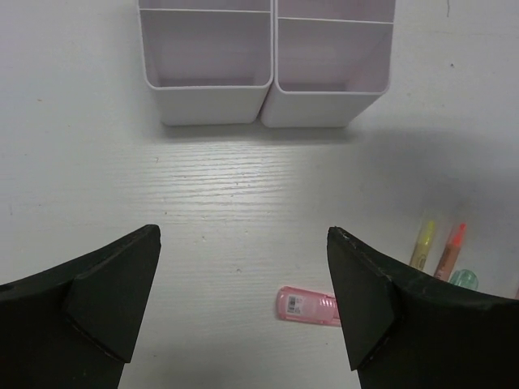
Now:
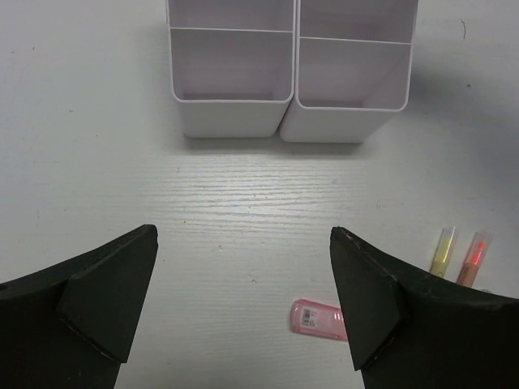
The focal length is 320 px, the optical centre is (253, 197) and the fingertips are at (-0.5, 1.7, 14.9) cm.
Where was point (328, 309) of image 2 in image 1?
[313, 295]
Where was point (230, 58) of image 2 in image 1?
[206, 41]
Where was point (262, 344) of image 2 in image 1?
[248, 332]
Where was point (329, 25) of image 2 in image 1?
[309, 4]
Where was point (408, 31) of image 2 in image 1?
[390, 9]
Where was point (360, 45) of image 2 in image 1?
[341, 25]
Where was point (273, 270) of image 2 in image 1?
[258, 258]
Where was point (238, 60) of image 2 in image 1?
[215, 43]
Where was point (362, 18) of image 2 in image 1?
out of view
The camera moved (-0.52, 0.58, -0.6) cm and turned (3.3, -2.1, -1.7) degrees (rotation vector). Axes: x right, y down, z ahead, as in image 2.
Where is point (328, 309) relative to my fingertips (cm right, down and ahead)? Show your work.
Same point in image 1: (313, 295)
Lens distortion: small
With the camera's turn undone = (313, 295) rotated by (-3.3, 2.1, 1.7) degrees = (323, 318)
Parallax in y = 318 - 309 = 9 px, too small to triangulate
Depth by eye ≈ 27.6 cm
Right of the camera = (x - centre x) * depth / focal length = (328 - 253) * 27.6 / 320 = 6.5 cm
Down from the camera = (y - centre y) * depth / focal length = (309 - 197) * 27.6 / 320 = 9.7 cm
From the fingertips = (right, down, depth) - fingertips = (6.5, 9.7, 27.6) - (-0.5, 1.7, 14.9) = (7.0, 8.0, 12.7) cm
If I closed now, would that point be between the fingertips? no
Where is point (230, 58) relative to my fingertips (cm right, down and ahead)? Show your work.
Same point in image 1: (206, 41)
Lens distortion: small
With the camera's turn undone = (206, 41) rotated by (-3.3, 2.1, 1.7) degrees = (223, 63)
Parallax in x = 223 - 230 = -7 px, too small to triangulate
Depth by eye ≈ 26.4 cm
Right of the camera = (x - centre x) * depth / focal length = (230 - 253) * 26.4 / 320 = -1.9 cm
Down from the camera = (y - centre y) * depth / focal length = (58 - 197) * 26.4 / 320 = -11.5 cm
From the fingertips = (right, down, depth) - fingertips = (-1.9, -11.5, 26.4) - (-0.5, 1.7, 14.9) = (-1.4, -13.2, 11.5) cm
If I closed now, would that point be between the fingertips? no
